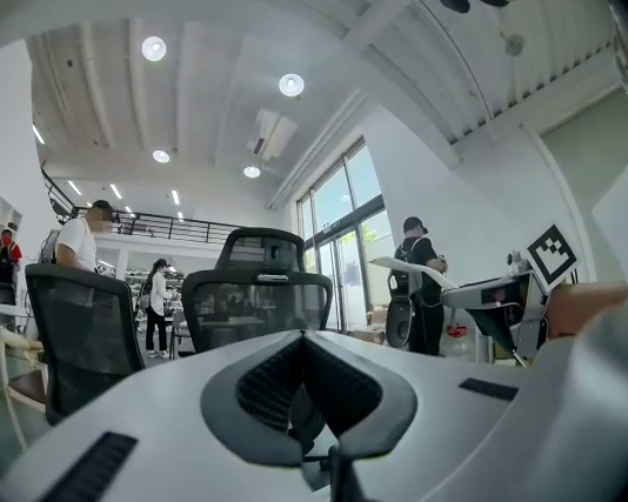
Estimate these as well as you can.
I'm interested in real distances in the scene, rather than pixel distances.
direct distance the spot at pixel [448, 325]–the spot at pixel [447, 156] - 6.4 ft
closer: the spot at pixel [225, 343] or the spot at pixel [445, 155] - The spot at pixel [225, 343]
real distance the spot at pixel [225, 343] to the spot at pixel [445, 155] - 8.9 ft
